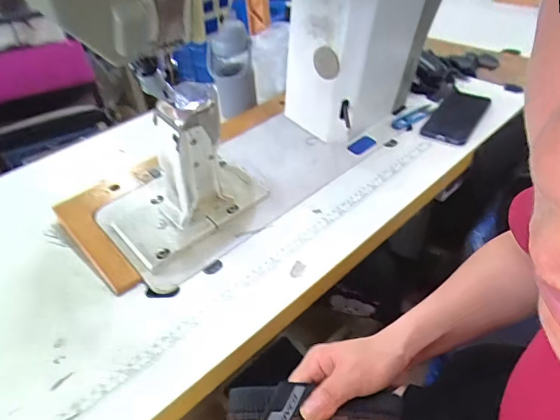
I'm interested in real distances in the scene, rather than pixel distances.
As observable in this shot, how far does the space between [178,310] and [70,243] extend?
0.667 feet

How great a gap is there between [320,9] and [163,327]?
46.4 centimetres

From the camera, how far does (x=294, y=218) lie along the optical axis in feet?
1.865

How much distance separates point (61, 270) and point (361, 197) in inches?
16.62

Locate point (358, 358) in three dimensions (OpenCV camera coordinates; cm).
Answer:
(7.0, 13.2, 36.1)

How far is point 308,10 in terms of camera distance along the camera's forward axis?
1.886ft

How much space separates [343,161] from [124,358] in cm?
43.6

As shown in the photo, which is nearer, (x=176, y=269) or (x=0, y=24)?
(x=176, y=269)

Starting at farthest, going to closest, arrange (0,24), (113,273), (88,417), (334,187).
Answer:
(0,24) → (334,187) → (113,273) → (88,417)

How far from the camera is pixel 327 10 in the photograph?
0.565m

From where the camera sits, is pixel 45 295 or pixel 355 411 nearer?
pixel 355 411

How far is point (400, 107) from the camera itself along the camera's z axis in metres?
0.768

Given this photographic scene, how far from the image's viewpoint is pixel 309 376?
0.357 m

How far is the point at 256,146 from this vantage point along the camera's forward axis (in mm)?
685

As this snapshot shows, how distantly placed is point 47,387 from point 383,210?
17.56 inches

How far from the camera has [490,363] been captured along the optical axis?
450mm

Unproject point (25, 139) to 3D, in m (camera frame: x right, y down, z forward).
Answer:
(-1.219, -0.339, 1.930)

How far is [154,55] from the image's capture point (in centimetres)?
35.9

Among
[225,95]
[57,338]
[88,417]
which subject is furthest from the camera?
[225,95]

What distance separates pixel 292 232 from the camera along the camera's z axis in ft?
1.772

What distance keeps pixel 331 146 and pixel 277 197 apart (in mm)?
158

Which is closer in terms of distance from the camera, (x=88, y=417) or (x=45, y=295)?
(x=88, y=417)

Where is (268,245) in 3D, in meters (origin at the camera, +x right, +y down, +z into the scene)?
(-0.015, 0.047, 0.526)
